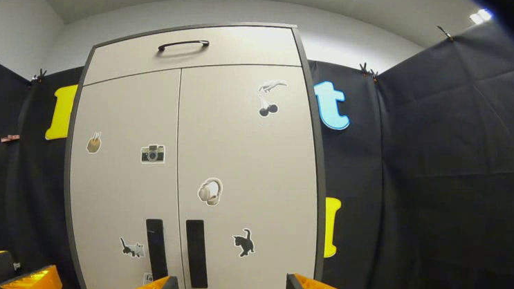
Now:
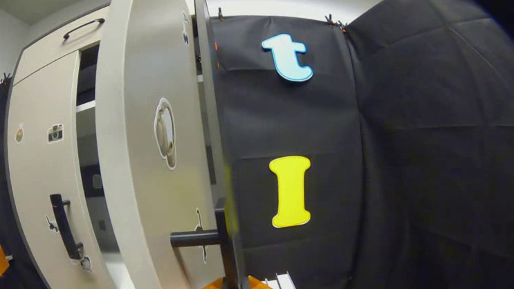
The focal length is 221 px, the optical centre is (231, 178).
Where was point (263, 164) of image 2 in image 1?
hidden
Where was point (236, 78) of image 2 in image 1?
hidden
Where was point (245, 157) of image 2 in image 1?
hidden
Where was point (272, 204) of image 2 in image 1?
hidden
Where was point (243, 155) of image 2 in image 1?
hidden
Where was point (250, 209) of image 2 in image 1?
hidden
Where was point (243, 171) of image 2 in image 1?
hidden
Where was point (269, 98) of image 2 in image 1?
hidden
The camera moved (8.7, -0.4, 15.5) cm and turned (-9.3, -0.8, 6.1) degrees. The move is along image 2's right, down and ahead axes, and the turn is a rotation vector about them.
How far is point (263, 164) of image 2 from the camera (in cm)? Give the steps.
Same point in image 1: hidden, so can't triangulate
Depth by eye ≈ 75.8 cm
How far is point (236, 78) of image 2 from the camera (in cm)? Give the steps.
Same point in image 1: hidden, so can't triangulate
Depth by eye ≈ 72.3 cm
